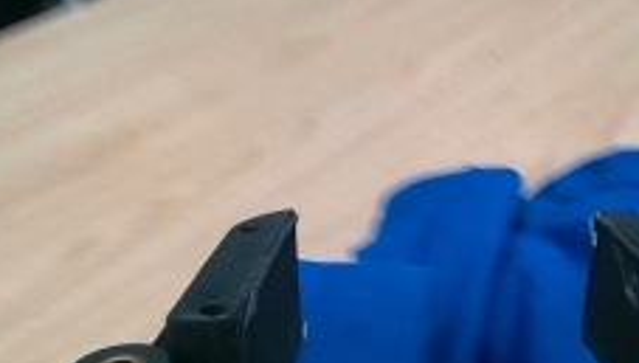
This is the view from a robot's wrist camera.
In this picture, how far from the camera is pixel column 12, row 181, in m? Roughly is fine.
approx. 0.33 m
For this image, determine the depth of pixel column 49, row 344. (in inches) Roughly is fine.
approx. 10 in
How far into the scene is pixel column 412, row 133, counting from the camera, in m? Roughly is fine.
approx. 0.29 m
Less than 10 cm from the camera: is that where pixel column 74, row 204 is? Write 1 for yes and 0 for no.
0
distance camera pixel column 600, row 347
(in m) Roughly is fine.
approx. 0.09 m
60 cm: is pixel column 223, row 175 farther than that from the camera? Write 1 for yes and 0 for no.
0
